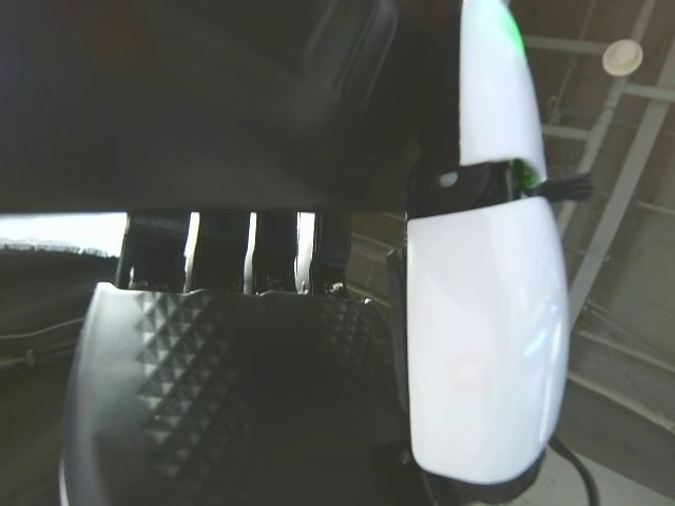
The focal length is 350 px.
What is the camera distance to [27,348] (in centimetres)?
51.2

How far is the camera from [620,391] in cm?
222.1
